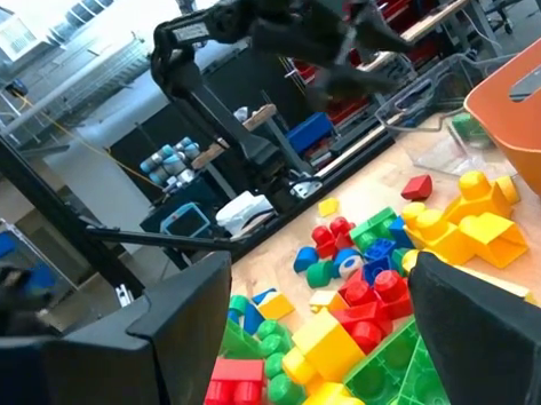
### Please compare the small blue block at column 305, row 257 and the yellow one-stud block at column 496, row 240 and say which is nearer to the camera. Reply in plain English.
The yellow one-stud block is in front.

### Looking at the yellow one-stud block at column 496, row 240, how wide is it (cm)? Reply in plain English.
Around 4.2 cm, I'd say.

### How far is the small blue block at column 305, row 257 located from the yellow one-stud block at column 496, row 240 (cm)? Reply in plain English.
Estimated: 27.9 cm.

